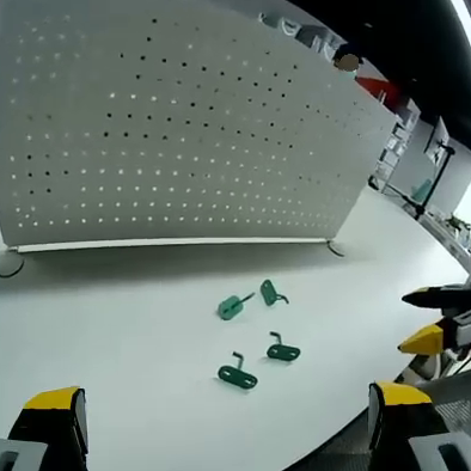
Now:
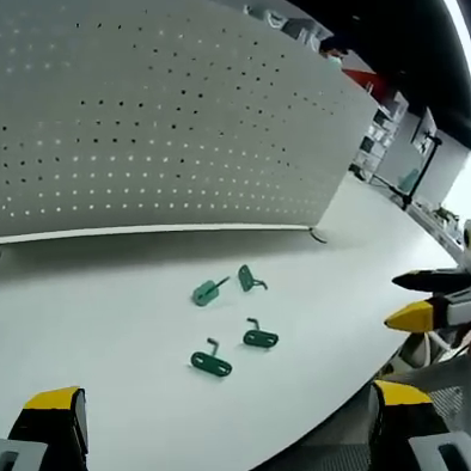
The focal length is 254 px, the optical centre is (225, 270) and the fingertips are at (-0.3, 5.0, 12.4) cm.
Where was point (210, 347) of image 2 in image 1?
[236, 361]
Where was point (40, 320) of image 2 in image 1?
[66, 332]
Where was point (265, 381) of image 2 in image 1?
[287, 394]
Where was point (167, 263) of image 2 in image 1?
[192, 277]
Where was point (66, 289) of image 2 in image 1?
[91, 301]
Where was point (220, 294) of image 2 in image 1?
[244, 309]
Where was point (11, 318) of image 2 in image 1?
[32, 327]
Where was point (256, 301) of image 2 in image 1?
[278, 316]
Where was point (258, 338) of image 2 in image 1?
[281, 352]
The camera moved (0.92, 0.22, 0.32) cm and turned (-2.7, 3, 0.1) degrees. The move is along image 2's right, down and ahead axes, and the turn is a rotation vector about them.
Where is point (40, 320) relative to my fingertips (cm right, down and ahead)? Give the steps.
In image 1: (66, 332)
Lens distortion: too large to triangulate
Estimated depth ≈ 23.1 cm
Right of the camera ≈ -21.4 cm
Down from the camera ≈ 5.8 cm
From the fingertips = (right, down, depth) − fingertips = (-21.4, 5.8, 23.1) − (-0.3, 5.0, 12.4) = (-21.1, 0.8, 10.7) cm
Between the fingers? no
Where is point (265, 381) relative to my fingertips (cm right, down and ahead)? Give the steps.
In image 1: (287, 394)
Lens distortion: too large to triangulate
Estimated depth ≈ 27.3 cm
Right of the camera ≈ 4.7 cm
Down from the camera ≈ 12.9 cm
From the fingertips = (right, down, depth) − fingertips = (4.7, 12.9, 27.3) − (-0.3, 5.0, 12.4) = (5.0, 7.9, 14.9) cm
Between the fingers? no
